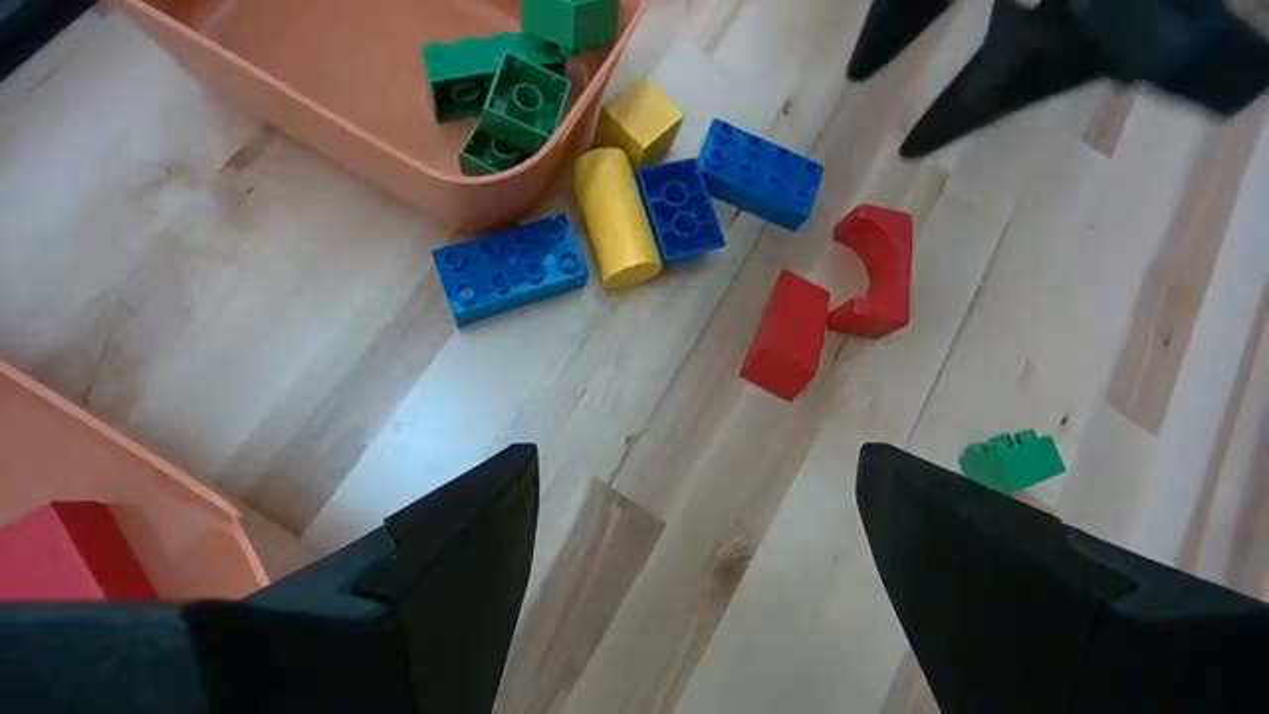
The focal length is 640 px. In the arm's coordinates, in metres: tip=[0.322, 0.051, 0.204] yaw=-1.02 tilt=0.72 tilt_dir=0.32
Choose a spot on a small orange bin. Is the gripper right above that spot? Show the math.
Small orange bin: at (310, 60)
Going straight down, the gripper lands at: (582, 549)
Error right in the picture ≈ -0.142 m
Error up in the picture ≈ 0.227 m
Picture right, in the arm's axes = (cos(yaw), sin(yaw)) = (cos(-1.02), sin(-1.02)) = (0.523, -0.852)
Picture up, in the arm's axes = (-sin(yaw), cos(yaw)) = (0.852, 0.523)
Move = error right × picture right + error up × picture up = -0.142 × (0.523, -0.852) + 0.227 × (0.852, 0.523) = (0.119, 0.240) m
Goal = tip + move = (0.322, 0.051) + (0.119, 0.240) = (0.441, 0.291) m
Length of the move = √(0.119² + 0.240²) = 0.268 m
Lined up (within 0.02 m)? 0.268 ≥ 0.02, so no
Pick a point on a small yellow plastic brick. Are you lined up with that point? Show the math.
Small yellow plastic brick: at (641, 118)
Going straight down, the gripper lands at: (582, 549)
Error right in the picture ≈ 0.019 m
Error up in the picture ≈ 0.196 m
Picture right, in the arm's axes = (cos(yaw), sin(yaw)) = (cos(-1.02), sin(-1.02)) = (0.523, -0.852)
Picture up, in the arm's axes = (-sin(yaw), cos(yaw)) = (0.852, 0.523)
Move = error right × picture right + error up × picture up = 0.019 × (0.523, -0.852) + 0.196 × (0.852, 0.523) = (0.177, 0.086) m
Goal = tip + move = (0.322, 0.051) + (0.177, 0.086) = (0.499, 0.137) m
Length of the move = √(0.177² + 0.086²) = 0.197 m
Lined up (within 0.02 m)? 0.197 ≥ 0.02, so no
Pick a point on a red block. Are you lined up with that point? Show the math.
Red block: at (782, 359)
Going straight down, the gripper lands at: (582, 549)
Error right in the picture ≈ 0.090 m
Error up in the picture ≈ 0.085 m
Picture right, in the arm's axes = (cos(yaw), sin(yaw)) = (cos(-1.02), sin(-1.02)) = (0.523, -0.852)
Picture up, in the arm's axes = (-sin(yaw), cos(yaw)) = (0.852, 0.523)
Move = error right × picture right + error up × picture up = 0.090 × (0.523, -0.852) + 0.085 × (0.852, 0.523) = (0.119, -0.032) m
Goal = tip + move = (0.322, 0.051) + (0.119, -0.032) = (0.441, 0.019) m
Length of the move = √(0.119² + (-0.032)²) = 0.123 m
Lined up (within 0.02 m)? 0.123 ≥ 0.02, so no
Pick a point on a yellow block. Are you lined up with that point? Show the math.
Yellow block: at (605, 187)
Going straight down, the gripper lands at: (582, 549)
Error right in the picture ≈ 0.002 m
Error up in the picture ≈ 0.160 m
Picture right, in the arm's axes = (cos(yaw), sin(yaw)) = (cos(-1.02), sin(-1.02)) = (0.523, -0.852)
Picture up, in the arm's axes = (-sin(yaw), cos(yaw)) = (0.852, 0.523)
Move = error right × picture right + error up × picture up = 0.002 × (0.523, -0.852) + 0.160 × (0.852, 0.523) = (0.137, 0.082) m
Goal = tip + move = (0.322, 0.051) + (0.137, 0.082) = (0.459, 0.133) m
Length of the move = √(0.137² + 0.082²) = 0.160 m
Lined up (within 0.02 m)? 0.160 ≥ 0.02, so no
